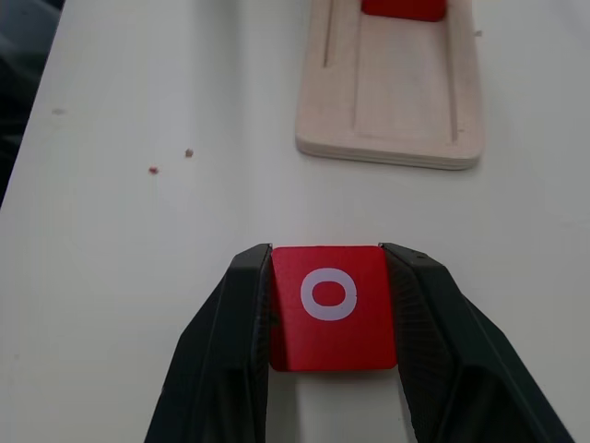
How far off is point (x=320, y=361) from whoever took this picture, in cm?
8.6 cm
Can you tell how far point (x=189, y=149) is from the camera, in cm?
13.2 cm
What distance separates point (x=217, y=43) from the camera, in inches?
6.0 in
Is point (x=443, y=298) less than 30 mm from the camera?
no
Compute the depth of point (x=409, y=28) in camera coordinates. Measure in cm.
15.4 cm
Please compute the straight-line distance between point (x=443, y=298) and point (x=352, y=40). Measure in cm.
11.6 cm
